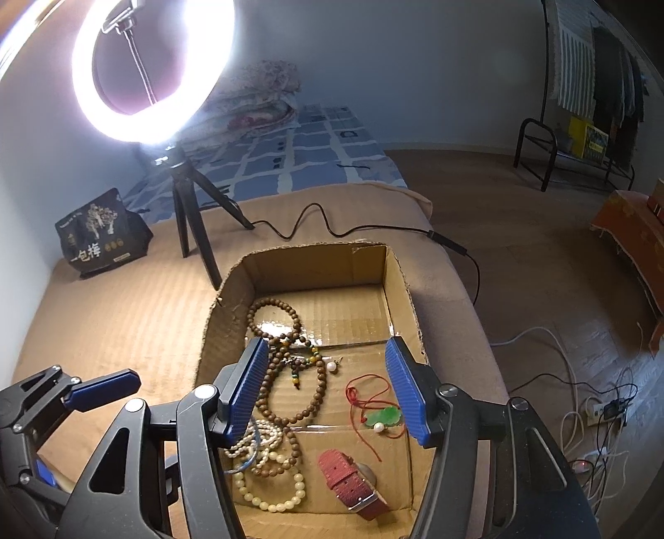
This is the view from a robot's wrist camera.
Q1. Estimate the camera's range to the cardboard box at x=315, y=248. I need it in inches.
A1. 10.4 in

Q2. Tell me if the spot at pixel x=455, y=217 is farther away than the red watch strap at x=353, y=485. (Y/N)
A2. Y

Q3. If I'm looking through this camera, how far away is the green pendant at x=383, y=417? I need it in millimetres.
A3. 190 mm

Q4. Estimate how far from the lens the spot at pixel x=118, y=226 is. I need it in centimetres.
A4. 36.0 cm

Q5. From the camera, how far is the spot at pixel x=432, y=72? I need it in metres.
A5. 1.048 m

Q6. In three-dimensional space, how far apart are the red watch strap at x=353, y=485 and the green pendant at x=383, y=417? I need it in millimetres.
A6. 83 mm

